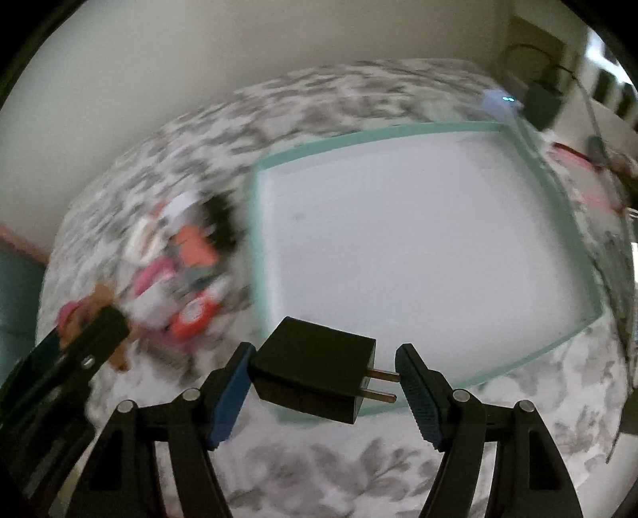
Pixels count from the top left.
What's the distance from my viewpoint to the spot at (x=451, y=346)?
6.3 inches.

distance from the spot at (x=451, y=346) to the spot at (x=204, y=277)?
9.0 inches.

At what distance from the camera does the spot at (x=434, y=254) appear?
7.2 inches.

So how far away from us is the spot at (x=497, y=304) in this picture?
6.3 inches.

